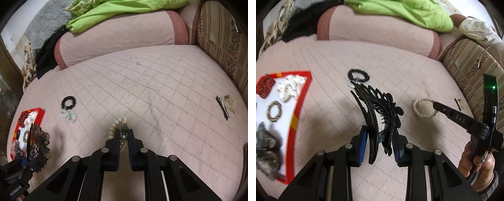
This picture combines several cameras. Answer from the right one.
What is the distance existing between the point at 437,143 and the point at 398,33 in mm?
534

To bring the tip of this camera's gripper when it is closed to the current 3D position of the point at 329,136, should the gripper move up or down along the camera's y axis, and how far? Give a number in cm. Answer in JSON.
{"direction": "down", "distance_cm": 2.7}

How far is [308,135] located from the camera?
0.142m

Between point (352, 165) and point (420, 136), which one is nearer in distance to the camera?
point (352, 165)

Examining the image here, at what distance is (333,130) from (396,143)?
13.5 cm

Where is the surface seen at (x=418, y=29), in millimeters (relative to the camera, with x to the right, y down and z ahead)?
(235, -440, 407)

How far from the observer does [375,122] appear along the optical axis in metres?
0.111

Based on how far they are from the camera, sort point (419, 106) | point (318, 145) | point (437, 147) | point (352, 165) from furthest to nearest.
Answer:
point (419, 106) > point (437, 147) > point (318, 145) > point (352, 165)

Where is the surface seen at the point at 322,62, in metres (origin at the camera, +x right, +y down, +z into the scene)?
(-0.187, -0.137, 0.256)

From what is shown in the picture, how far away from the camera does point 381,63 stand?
1.049ft

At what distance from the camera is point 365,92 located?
0.120 metres

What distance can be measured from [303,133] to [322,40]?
1.596 feet

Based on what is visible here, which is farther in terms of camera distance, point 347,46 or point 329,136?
point 347,46

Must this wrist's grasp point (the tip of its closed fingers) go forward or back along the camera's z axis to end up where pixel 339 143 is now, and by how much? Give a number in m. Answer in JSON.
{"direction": "forward", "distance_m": 0.025}

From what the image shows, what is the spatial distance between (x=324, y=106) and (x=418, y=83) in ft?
0.966

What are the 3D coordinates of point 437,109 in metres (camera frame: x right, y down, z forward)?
(0.133, 0.014, 0.193)

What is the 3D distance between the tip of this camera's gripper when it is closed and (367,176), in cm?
9.6

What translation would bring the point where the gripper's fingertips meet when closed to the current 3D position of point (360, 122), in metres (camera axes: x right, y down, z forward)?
(-0.039, 0.003, 0.061)

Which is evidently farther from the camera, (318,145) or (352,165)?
(318,145)

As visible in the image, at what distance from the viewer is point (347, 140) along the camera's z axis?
16.3cm

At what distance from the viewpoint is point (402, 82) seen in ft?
0.959

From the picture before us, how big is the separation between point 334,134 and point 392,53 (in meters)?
0.396

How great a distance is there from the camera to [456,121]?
10.8 centimetres

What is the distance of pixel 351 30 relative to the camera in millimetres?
370

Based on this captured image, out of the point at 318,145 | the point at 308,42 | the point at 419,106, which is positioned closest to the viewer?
the point at 318,145

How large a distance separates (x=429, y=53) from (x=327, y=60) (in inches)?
23.55

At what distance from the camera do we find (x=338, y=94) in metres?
0.211
